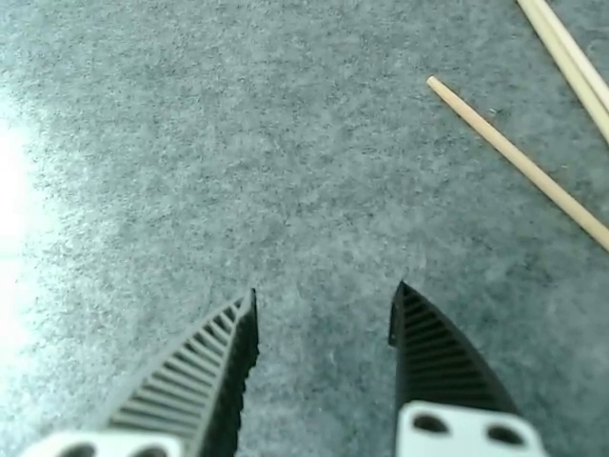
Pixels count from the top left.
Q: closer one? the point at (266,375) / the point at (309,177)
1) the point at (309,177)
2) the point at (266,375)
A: 2
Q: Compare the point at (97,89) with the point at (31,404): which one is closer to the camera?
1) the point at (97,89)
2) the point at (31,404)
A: 2
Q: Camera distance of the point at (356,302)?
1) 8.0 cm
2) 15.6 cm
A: 2
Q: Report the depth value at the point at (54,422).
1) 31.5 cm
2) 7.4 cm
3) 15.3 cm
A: 3
